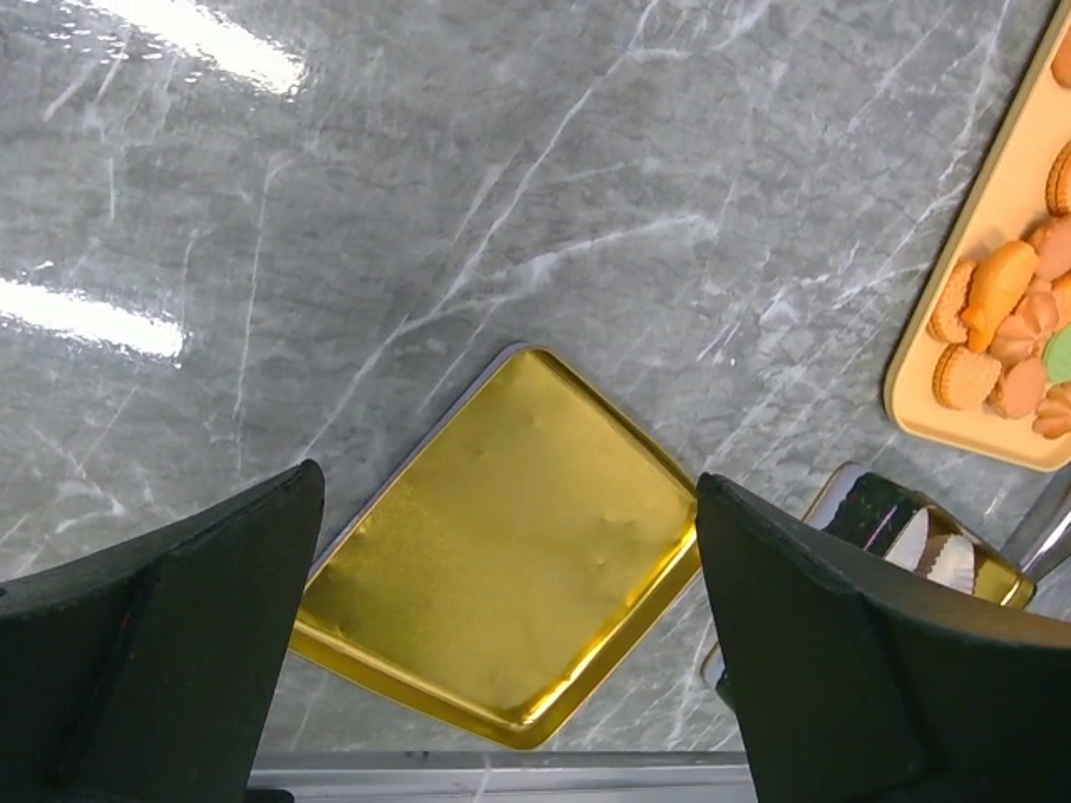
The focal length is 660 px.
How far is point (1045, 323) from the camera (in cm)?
36.4
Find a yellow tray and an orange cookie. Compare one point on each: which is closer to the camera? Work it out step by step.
Yellow tray: at (526, 544), depth ≈ 33.0 cm
Orange cookie: at (964, 377), depth ≈ 39.4 cm
Depths: 33.0 < 39.4
Closer: yellow tray
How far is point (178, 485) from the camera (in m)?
0.258
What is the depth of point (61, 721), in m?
0.069
